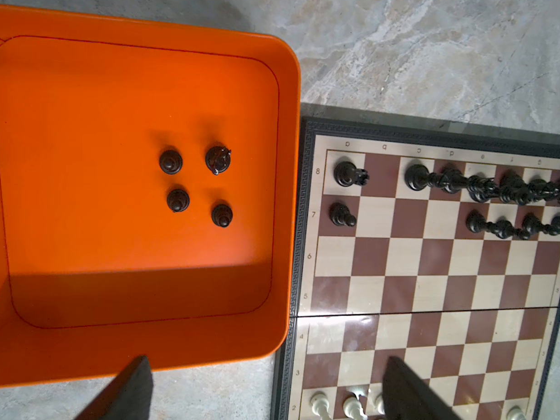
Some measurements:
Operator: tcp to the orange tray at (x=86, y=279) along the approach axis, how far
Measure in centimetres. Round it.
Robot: 11 cm
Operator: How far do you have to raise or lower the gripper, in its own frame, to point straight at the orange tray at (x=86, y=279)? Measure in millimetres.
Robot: down: 60 mm
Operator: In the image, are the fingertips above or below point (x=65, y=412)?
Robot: above
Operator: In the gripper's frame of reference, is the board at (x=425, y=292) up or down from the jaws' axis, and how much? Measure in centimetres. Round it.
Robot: down: 10 cm
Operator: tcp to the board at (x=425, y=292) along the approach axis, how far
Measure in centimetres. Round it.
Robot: 14 cm
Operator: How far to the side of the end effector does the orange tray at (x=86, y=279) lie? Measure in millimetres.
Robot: left: 126 mm
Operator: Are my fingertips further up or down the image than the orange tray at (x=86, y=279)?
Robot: down
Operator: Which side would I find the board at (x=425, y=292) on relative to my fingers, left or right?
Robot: right
